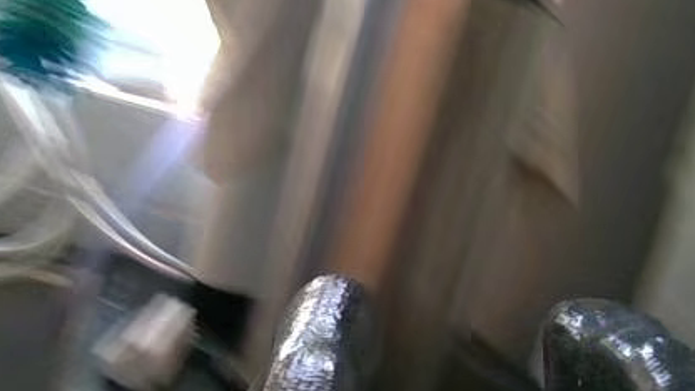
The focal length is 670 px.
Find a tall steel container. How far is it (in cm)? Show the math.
Pixel: (391, 142)
Edge pixels: (287, 165), (502, 214)
Size in the image = sqrt((502 - 287)^2 + (214 - 165)^2) = 221 px
True size: about 11.7 cm
Depth = focal length * true size / size in the image = 670 * 11.7 / 221 = 35.5 cm
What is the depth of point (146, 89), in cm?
53.1
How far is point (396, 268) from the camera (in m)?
0.348
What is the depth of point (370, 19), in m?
0.323
